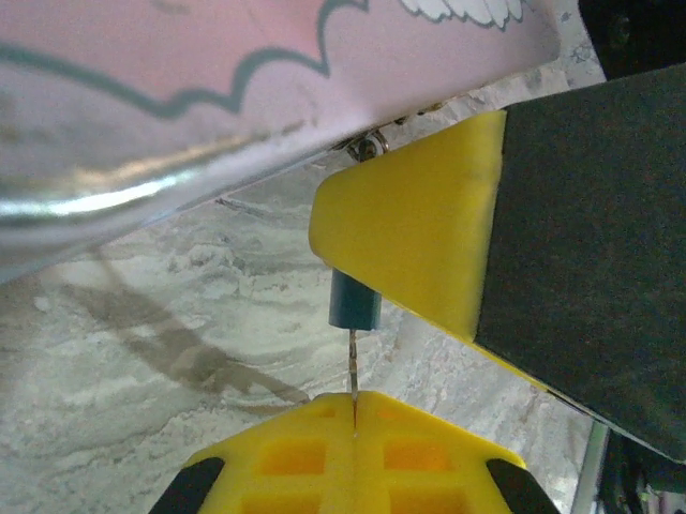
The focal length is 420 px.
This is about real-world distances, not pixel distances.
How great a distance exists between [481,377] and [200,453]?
172mm

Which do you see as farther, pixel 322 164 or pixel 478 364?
pixel 478 364

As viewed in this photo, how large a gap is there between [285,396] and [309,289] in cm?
3.3

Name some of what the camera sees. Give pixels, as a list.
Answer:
- thin key (352,369)

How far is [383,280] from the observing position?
67 mm

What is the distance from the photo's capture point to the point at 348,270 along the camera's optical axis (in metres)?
0.074

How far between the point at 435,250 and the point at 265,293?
70mm

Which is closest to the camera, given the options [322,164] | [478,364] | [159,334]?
[159,334]

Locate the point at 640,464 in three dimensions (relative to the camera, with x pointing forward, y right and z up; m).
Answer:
(0.375, 0.264, -0.187)

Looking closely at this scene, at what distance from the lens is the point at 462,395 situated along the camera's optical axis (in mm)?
192

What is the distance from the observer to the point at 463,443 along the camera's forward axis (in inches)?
2.65

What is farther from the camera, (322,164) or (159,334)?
(322,164)

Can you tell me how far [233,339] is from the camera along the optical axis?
10.9 cm

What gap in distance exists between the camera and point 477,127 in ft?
0.199

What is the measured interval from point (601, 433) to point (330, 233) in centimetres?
38.8

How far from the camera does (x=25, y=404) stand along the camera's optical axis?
74mm

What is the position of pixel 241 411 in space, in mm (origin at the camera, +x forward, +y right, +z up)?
(106, -27, -39)

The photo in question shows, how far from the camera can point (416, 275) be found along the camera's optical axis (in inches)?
2.44
